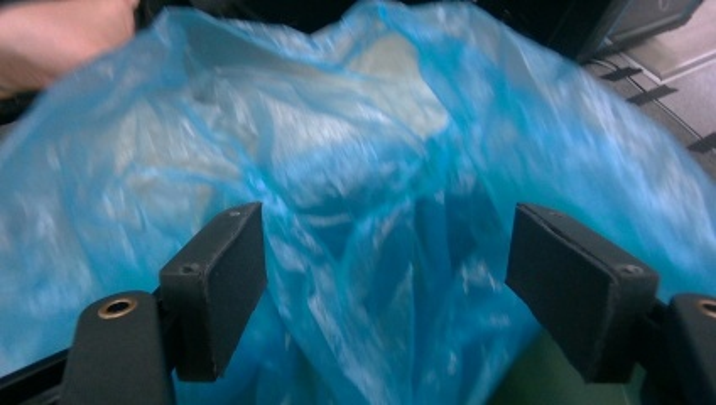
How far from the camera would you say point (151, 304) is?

approx. 2.5 in

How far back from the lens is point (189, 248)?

approx. 2.9 in

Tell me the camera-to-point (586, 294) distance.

approx. 2.8 in

